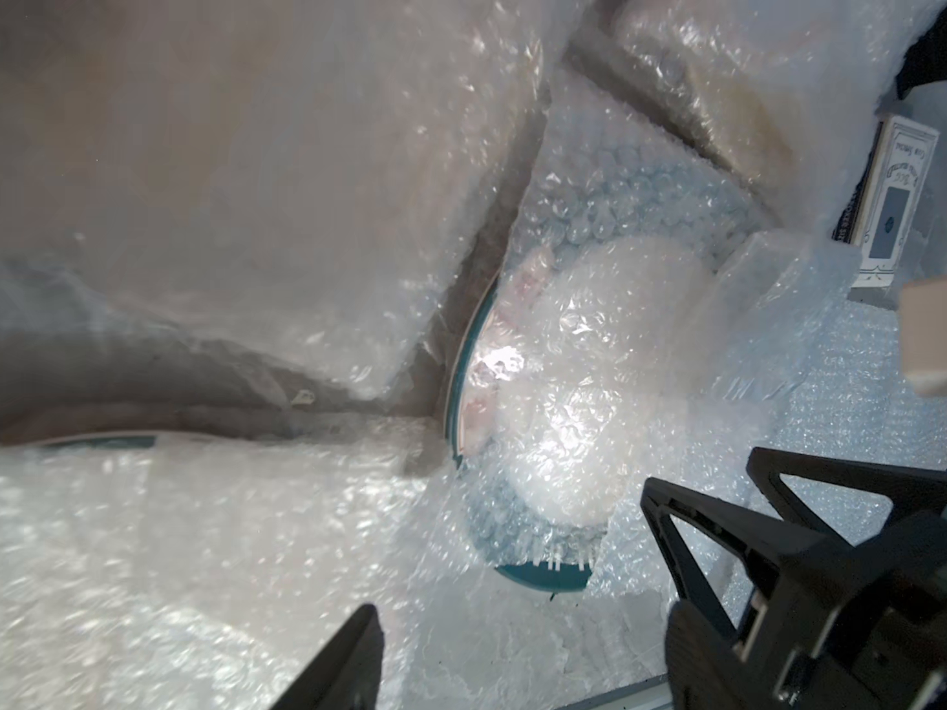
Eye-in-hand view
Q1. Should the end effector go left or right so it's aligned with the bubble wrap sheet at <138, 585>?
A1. For the bubble wrap sheet at <138, 585>, it's left.

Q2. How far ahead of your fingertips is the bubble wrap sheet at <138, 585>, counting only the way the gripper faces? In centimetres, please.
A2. Roughly 2.5 cm ahead of the tips.

